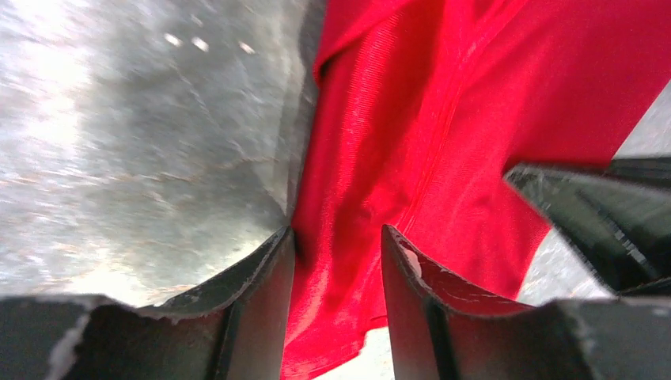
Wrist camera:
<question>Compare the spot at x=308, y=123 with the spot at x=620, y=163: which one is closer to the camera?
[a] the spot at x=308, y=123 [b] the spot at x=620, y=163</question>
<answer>[a]</answer>
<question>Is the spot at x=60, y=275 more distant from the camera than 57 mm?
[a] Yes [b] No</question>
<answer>[a]</answer>
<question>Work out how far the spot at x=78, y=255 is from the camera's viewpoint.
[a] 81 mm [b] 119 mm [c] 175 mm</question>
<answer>[b]</answer>
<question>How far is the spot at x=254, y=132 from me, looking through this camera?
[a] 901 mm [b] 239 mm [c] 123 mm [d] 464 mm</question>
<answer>[c]</answer>
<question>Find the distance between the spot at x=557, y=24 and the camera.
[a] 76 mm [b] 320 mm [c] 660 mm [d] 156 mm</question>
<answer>[d]</answer>
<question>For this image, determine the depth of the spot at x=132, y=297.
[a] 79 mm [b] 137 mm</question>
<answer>[b]</answer>
